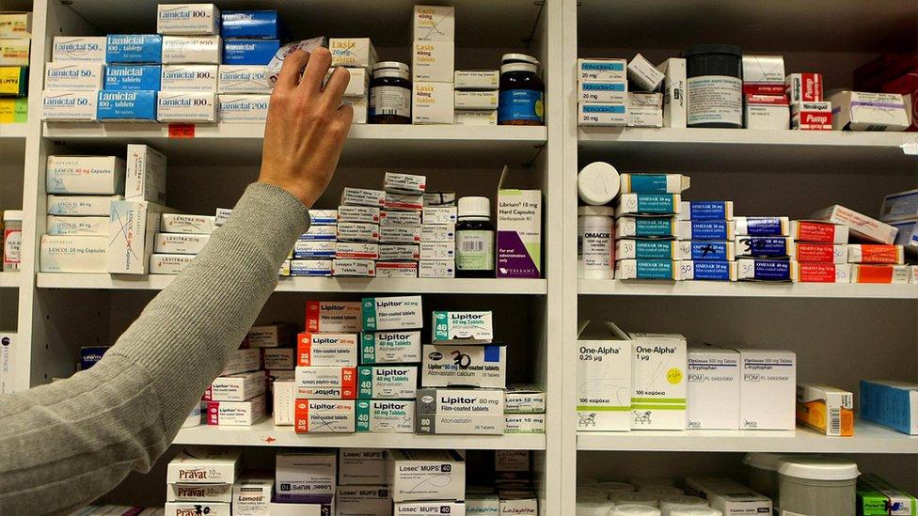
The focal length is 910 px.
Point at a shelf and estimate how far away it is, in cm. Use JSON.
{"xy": [308, 284], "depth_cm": 117.0}
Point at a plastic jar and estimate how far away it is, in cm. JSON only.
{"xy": [715, 86], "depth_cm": 118.2}
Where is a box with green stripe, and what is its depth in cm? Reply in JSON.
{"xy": [603, 378], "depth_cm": 117.3}
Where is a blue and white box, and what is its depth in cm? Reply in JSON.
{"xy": [251, 24], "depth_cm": 120.0}
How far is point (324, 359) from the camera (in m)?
1.152
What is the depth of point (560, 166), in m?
1.168
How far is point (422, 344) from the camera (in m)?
1.190
